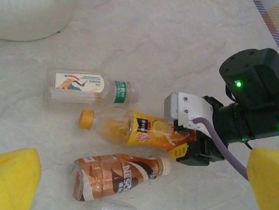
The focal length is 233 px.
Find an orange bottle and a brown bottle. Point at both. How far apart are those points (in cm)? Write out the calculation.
Orange bottle: at (136, 131), depth ~ 36.8 cm
Brown bottle: at (116, 176), depth ~ 32.8 cm
Offset in the image plane ~ 6.0 cm
Depth offset = 36.8 - 32.8 = 4.0 cm
Distance = sqrt(offset in the image plane**2 + depth offset**2) = sqrt(6.0**2 + 4.0**2) = 7.2 cm
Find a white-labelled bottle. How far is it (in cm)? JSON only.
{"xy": [83, 85], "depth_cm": 36.9}
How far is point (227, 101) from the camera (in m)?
0.567
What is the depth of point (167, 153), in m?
0.439
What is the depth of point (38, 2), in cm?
33.4
